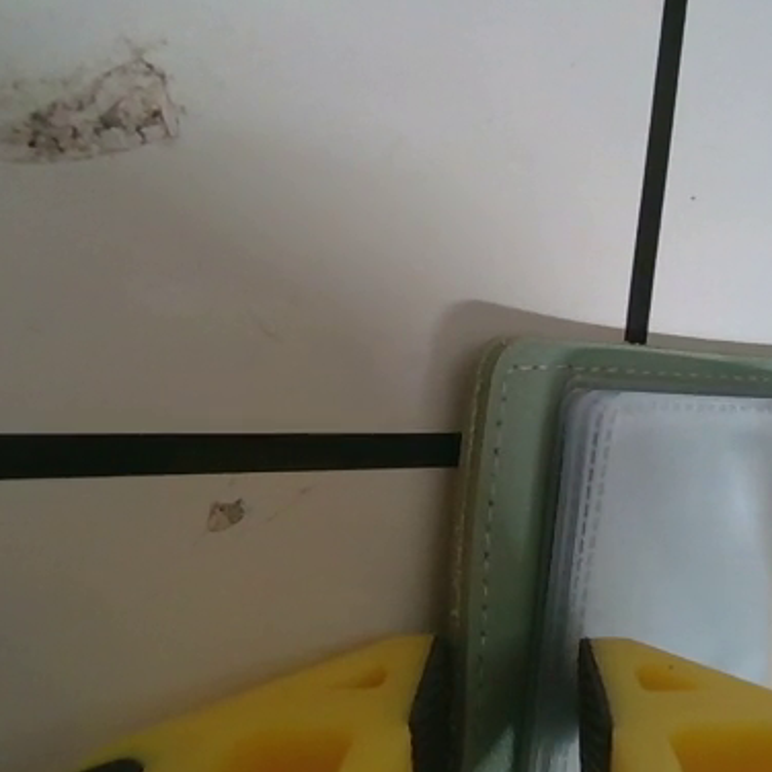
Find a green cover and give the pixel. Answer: (510, 436)
